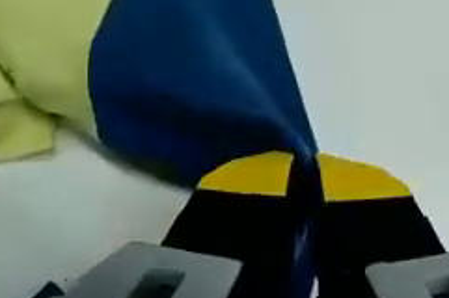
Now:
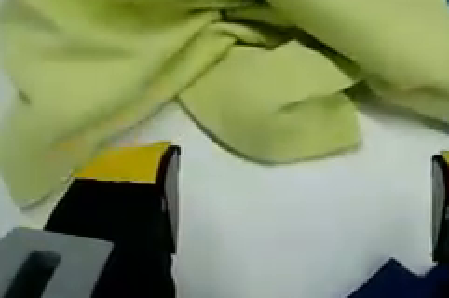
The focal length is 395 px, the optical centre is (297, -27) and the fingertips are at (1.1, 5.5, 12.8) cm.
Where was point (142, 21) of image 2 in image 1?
out of view
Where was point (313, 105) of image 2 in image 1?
[8, 108]
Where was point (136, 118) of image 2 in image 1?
out of view
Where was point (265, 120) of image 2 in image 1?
out of view
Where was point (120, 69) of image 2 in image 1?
out of view
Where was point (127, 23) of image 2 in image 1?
out of view
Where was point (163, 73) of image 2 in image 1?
out of view
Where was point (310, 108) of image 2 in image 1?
[4, 111]
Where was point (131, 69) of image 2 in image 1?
out of view
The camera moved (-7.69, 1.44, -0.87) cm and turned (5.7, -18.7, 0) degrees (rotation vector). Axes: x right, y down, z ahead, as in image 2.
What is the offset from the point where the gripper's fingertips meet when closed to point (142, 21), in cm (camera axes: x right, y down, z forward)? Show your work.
In image 1: out of view, so can't triangulate
Estimated depth: about 16.3 cm
Right of the camera: about -6.8 cm
Down from the camera: about 2.1 cm
Offset = (right, down, depth) - fingertips = (-6.8, 2.1, 16.3) - (1.1, 5.5, 12.8) = (-7.9, -3.4, 3.5) cm
Would the fingertips close on that exact spot? no
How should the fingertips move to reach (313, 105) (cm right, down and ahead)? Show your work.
In image 1: (8, 108)
Lens distortion: too large to triangulate
Estimated depth: about 15.1 cm
Right of the camera: about 0.7 cm
Down from the camera: about 5.3 cm
Offset = (right, down, depth) - fingertips = (0.7, 5.3, 15.1) - (1.1, 5.5, 12.8) = (-0.4, -0.2, 2.3) cm
Would the fingertips close on that exact spot? no
